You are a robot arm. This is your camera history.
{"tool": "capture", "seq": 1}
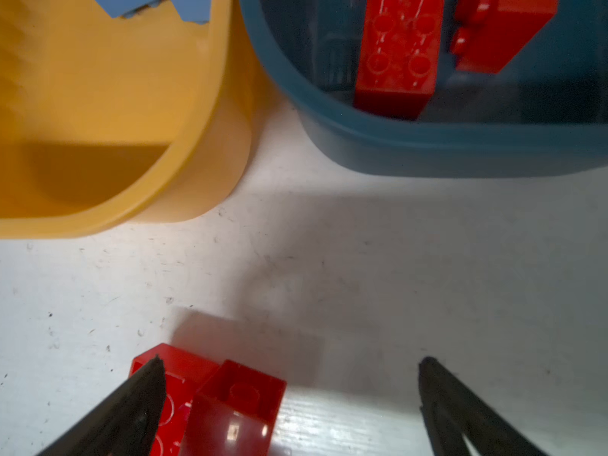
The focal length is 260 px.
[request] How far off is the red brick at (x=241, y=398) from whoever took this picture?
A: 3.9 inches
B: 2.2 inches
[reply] A
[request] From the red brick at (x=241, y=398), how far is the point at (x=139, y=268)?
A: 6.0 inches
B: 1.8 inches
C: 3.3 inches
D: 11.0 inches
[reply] C
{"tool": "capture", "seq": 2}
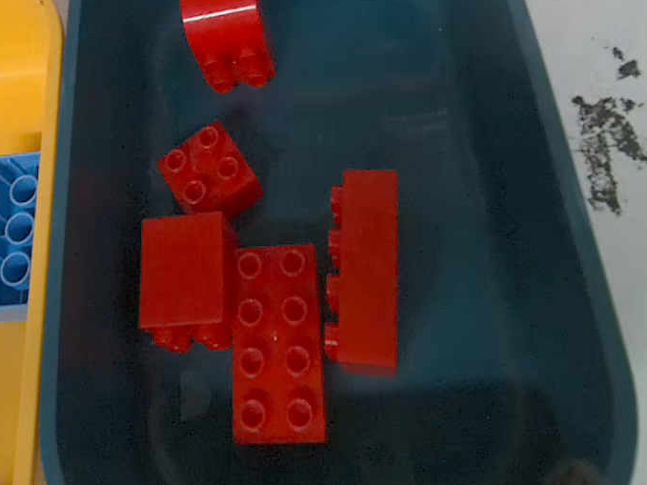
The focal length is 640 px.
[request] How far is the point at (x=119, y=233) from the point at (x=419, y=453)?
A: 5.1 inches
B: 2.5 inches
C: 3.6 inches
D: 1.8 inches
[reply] A
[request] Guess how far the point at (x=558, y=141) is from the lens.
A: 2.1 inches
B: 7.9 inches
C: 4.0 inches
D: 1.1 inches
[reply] B
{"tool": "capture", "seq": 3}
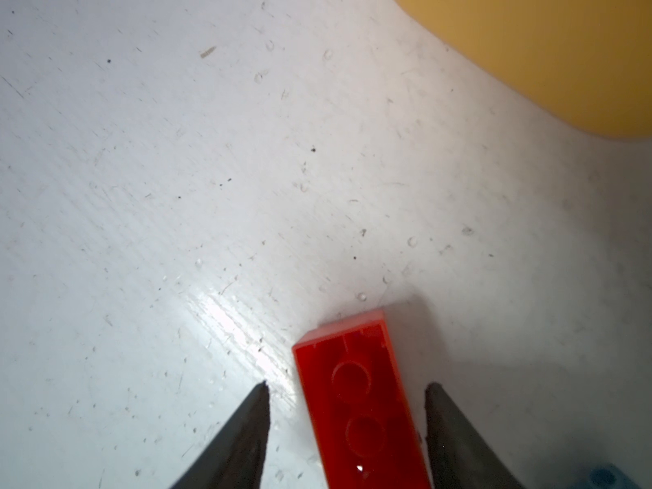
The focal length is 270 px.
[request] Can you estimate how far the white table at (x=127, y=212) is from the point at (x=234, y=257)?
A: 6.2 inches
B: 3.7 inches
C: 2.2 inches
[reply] C
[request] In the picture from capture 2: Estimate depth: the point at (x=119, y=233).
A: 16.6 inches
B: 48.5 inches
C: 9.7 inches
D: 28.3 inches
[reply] C
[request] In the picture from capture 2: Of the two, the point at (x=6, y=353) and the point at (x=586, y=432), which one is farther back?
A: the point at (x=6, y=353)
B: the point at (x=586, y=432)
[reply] A
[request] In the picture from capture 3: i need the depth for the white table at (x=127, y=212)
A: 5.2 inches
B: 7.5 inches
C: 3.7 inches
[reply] A
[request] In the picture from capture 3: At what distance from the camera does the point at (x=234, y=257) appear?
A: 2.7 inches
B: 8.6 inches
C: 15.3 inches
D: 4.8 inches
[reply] D
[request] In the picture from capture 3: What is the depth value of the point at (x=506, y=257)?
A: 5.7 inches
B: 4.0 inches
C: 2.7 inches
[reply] B
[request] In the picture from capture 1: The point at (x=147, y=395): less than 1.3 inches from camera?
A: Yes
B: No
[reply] B
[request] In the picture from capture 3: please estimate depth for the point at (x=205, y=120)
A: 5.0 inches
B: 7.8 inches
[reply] A
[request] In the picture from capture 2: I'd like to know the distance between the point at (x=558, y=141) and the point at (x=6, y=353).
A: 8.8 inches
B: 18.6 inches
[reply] A
